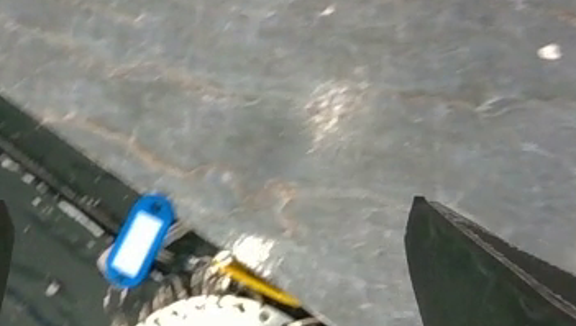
Measure the straight-line distance from the spot at pixel (265, 176) to the spot at pixel (343, 239). I need it in cm.

4.8 centimeters

Measure the straight-line distance from the spot at pixel (63, 256) to the spot at pixel (324, 140). I need it in cm.

15.4 centimeters

Measure the straight-line distance from the spot at pixel (550, 235) to the spot at pixel (184, 189). I need it in cm.

16.7 centimeters

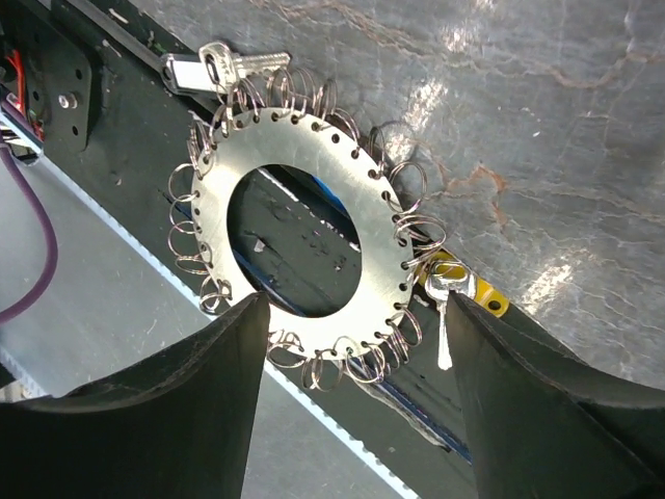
Measure the straight-line distance from the spot at pixel (460, 248) to the spot at pixel (340, 203). I need it in cm.

6.6 centimeters

Measure the straight-line distance from the spot at pixel (325, 134) to the spot at pixel (600, 127). I need it in cm.

11.1 centimeters

Measure the straight-line distance from the spot at pixel (318, 222) to the spot at pixel (422, 95). I need it in cm.

8.4 centimeters

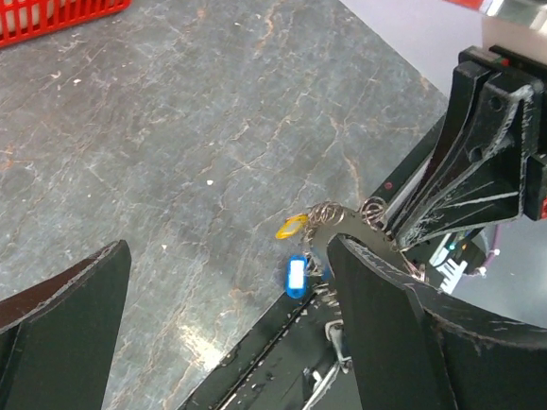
Measure the straight-line distance from the spot at pixel (25, 329) to the spot at pixel (225, 227). I need it in cm.

39.4 centimeters

Measure the straight-line distance from the spot at pixel (410, 149) to the spot at pixel (81, 149). I need it in cm.

46.7 centimeters

Measure the straight-line distance from the spot at pixel (10, 337) to the spot at pixel (156, 44). I need it in cm.

54.6 centimeters

